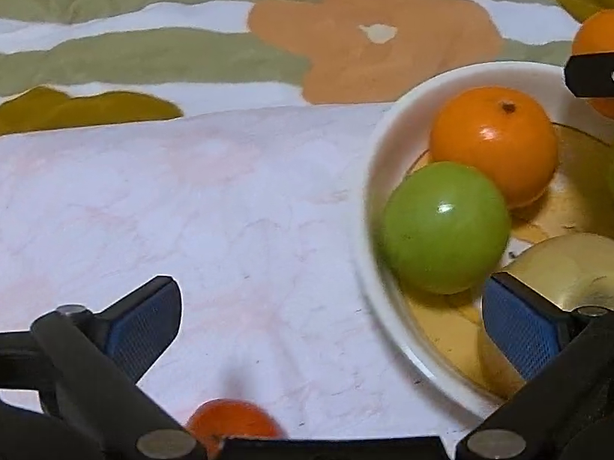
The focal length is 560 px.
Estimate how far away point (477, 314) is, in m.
0.231
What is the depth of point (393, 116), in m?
0.260
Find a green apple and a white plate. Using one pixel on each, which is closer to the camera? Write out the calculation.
Green apple: at (446, 223), depth ≈ 21.0 cm
White plate: at (400, 138), depth ≈ 26.5 cm
Comparison: 21.0 < 26.5
Closer: green apple
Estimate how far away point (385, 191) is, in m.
0.255
